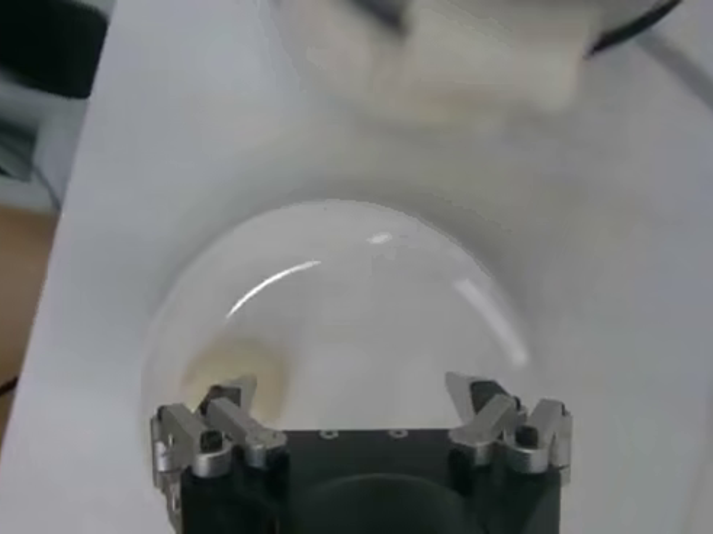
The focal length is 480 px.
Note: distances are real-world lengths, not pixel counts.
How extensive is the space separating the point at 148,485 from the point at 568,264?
0.399 meters

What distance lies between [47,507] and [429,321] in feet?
1.126

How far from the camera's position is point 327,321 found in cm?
39.1

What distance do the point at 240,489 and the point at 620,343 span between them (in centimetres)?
39.9

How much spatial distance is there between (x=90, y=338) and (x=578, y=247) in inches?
16.46

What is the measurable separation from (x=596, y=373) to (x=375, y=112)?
297mm

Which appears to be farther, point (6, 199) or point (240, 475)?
point (6, 199)

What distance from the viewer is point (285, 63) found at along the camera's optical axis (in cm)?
39.6

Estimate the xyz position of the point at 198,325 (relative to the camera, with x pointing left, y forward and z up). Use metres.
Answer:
(0.126, 0.372, -0.047)

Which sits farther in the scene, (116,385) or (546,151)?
(546,151)

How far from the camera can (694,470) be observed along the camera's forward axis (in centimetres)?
44.0

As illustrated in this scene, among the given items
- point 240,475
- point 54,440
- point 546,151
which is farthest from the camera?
point 546,151

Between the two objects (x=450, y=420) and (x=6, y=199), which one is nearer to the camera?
(x=450, y=420)

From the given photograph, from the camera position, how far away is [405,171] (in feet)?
1.339

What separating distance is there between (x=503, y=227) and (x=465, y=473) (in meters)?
0.304

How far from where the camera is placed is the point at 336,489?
134 mm

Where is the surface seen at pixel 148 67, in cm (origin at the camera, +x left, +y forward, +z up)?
(16.9, 38.2, 16.2)

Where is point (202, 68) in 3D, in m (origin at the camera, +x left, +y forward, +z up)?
(0.126, 0.387, 0.162)

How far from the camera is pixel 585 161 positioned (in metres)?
0.430

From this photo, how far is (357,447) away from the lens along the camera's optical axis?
15.5 cm

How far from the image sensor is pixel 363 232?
1.264ft

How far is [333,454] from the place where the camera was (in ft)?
0.498

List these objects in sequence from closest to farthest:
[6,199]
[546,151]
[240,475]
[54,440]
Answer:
[240,475] < [54,440] < [546,151] < [6,199]
